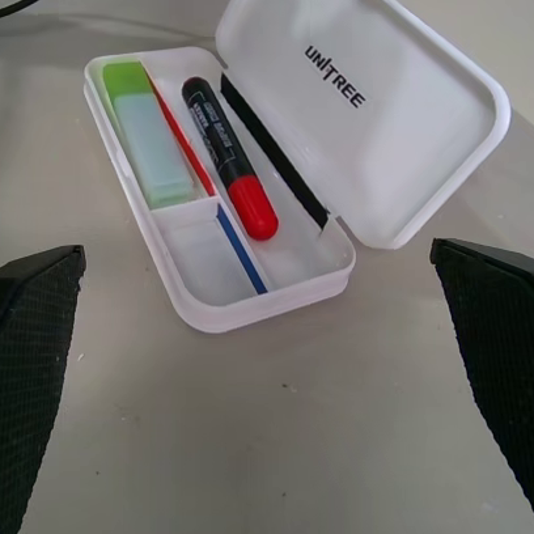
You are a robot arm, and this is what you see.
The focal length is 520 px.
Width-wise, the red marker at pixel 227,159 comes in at 1.8 centimetres.
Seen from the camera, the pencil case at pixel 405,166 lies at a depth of 24.1 centimetres.
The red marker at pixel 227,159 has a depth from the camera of 28.3 centimetres.
